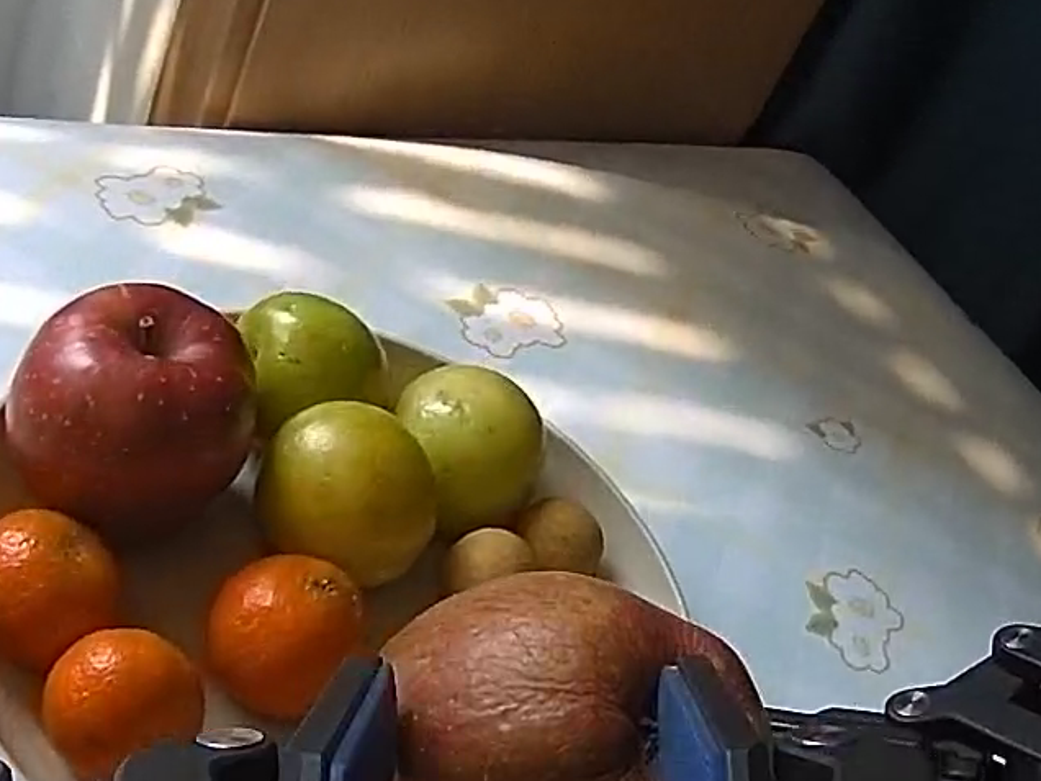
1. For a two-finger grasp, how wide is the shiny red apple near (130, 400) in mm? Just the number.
58
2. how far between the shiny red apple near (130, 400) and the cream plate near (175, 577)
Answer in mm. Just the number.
57
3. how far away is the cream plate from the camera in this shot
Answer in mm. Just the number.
301
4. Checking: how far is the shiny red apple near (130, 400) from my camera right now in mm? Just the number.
266
